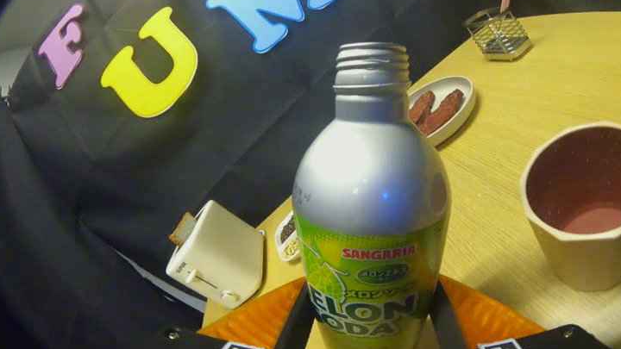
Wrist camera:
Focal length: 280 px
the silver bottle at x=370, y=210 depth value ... 8.3 cm
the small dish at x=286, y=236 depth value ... 47.9 cm
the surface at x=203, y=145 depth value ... 71.0 cm
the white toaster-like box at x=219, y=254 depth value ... 41.4 cm
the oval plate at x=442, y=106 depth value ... 41.8 cm
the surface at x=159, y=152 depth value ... 69.9 cm
